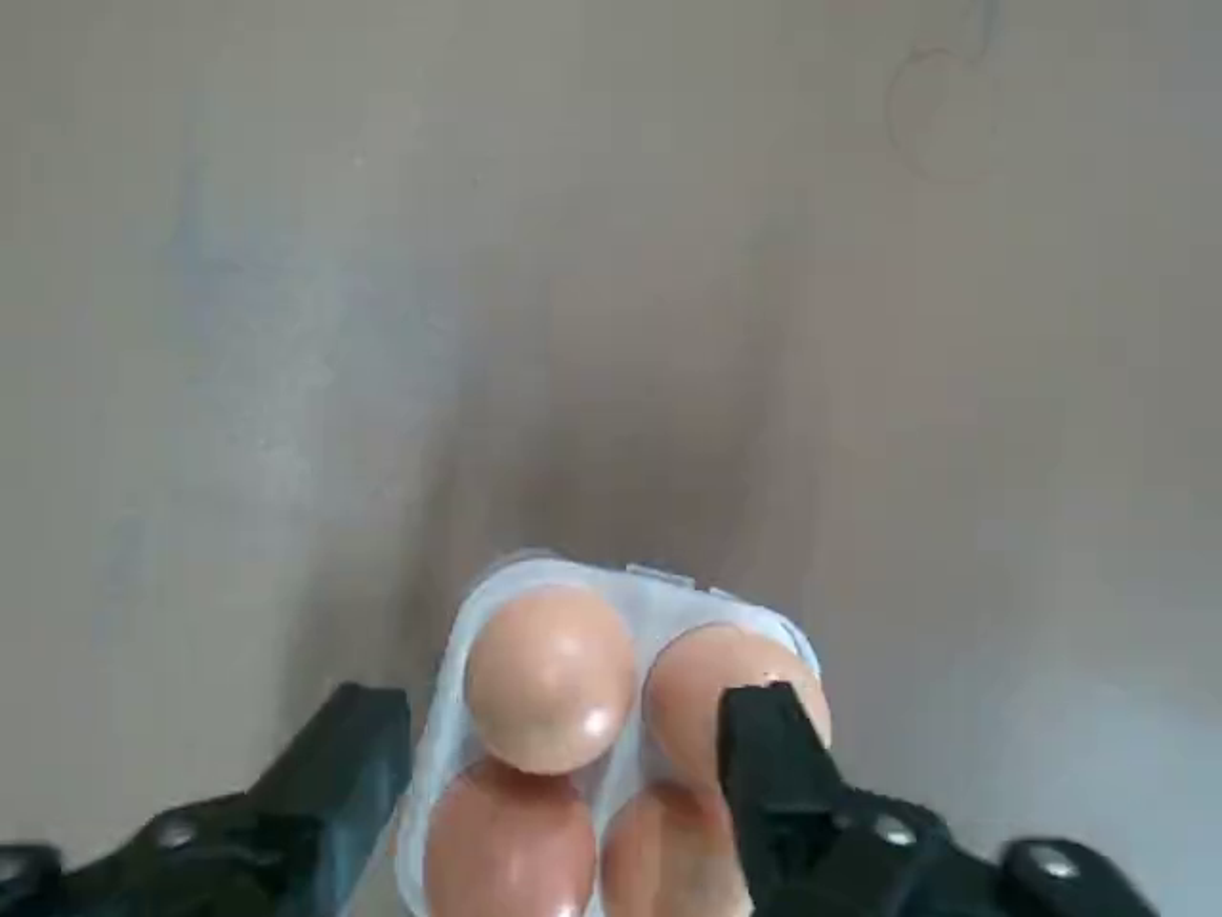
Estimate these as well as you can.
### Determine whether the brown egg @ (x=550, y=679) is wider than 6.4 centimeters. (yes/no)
no

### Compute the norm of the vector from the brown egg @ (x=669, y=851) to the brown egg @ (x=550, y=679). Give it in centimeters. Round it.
6 centimeters

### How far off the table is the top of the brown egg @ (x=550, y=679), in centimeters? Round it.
5 centimeters

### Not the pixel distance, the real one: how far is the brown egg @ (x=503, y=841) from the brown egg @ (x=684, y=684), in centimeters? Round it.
6 centimeters

